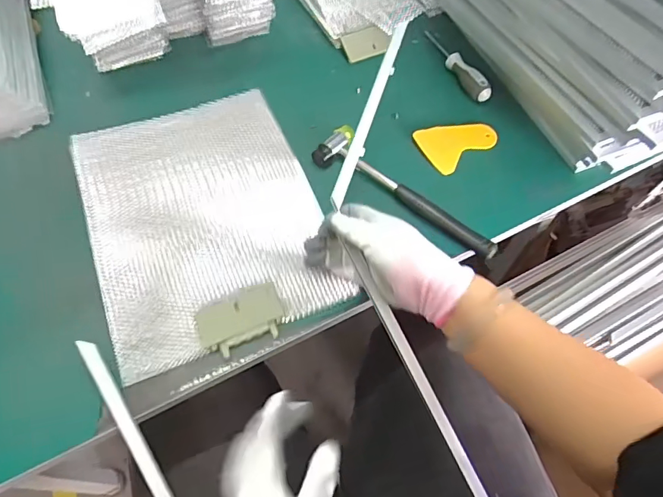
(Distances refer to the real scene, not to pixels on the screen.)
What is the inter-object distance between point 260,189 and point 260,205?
22 mm

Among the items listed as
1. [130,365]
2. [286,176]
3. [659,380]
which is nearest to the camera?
[130,365]

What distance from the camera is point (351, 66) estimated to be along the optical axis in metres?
0.683

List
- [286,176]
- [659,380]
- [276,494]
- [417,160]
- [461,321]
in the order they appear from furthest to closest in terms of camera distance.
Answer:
1. [659,380]
2. [417,160]
3. [286,176]
4. [461,321]
5. [276,494]

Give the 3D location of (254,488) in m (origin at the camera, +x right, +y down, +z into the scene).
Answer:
(-0.061, 0.188, 0.373)

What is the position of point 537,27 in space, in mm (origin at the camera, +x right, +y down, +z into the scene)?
(228, -245, 526)

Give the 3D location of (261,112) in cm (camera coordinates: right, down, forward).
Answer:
(-9.4, -18.2, 63.5)

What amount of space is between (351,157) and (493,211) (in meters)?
0.232

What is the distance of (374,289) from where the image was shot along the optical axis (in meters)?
0.466

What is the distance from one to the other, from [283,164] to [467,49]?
0.318 m

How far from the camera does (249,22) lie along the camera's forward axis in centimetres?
68.2

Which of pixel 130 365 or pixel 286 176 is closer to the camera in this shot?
pixel 130 365

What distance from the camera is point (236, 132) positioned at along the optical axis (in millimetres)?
615

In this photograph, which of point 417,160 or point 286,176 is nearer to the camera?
point 286,176

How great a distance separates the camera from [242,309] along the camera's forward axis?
0.494 meters

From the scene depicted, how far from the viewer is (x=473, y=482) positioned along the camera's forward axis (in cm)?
45.7

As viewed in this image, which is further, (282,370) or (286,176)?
(282,370)

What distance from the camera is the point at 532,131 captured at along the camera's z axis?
62.4 cm

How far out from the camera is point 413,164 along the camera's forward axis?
646 millimetres

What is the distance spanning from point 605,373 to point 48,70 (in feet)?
2.436

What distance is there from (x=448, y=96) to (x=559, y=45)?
6.64 inches

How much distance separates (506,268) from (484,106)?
68.1cm

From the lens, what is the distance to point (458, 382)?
1.858ft
